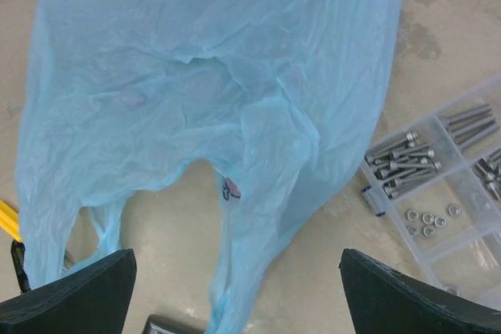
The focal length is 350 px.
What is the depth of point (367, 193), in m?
0.28
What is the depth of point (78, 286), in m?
0.10
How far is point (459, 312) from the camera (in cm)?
7.8
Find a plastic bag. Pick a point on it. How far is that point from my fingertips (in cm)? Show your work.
Where the fingertips would meet: at (238, 260), depth ≈ 14.8 cm
Plastic bag: at (239, 84), depth ≈ 27.3 cm
Ahead = object depth - fingertip depth = 27.3 - 14.8 = 12.5 cm
Right of the fingertips ≈ 0.0 cm
Down from the fingertips ≈ -11.5 cm
Distance = sqrt(ahead^2 + right^2 + down^2) = sqrt(12.5^2 + 0.0^2 + (-11.5)^2) = 17.0 cm
